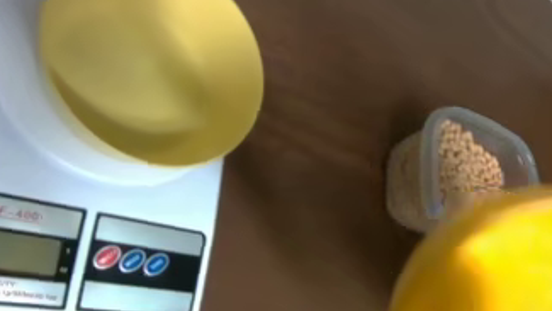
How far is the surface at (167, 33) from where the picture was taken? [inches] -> 13.8 in
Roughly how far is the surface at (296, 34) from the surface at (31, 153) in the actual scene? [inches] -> 9.3 in
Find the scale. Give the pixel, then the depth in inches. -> (61, 182), 12.7 in
